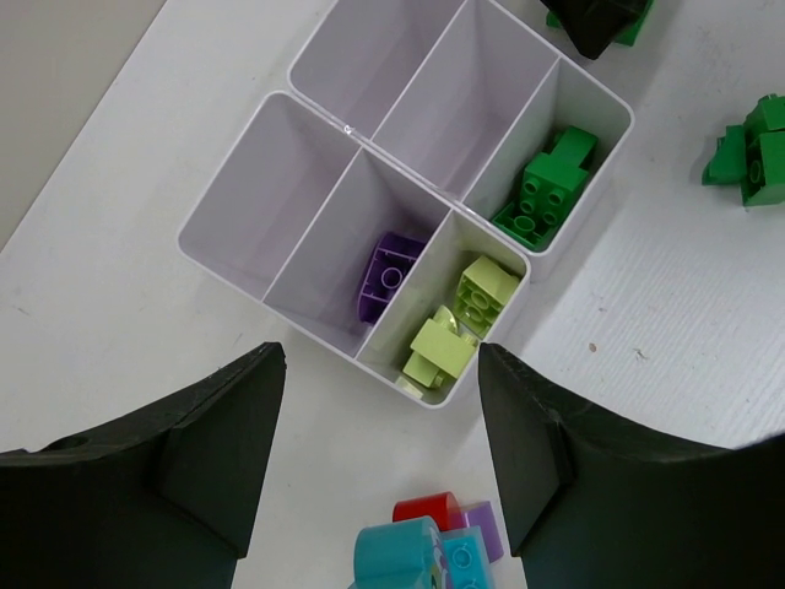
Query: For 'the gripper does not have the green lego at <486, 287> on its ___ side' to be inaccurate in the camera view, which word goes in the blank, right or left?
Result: Right
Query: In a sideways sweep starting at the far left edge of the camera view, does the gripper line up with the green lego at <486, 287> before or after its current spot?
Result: After
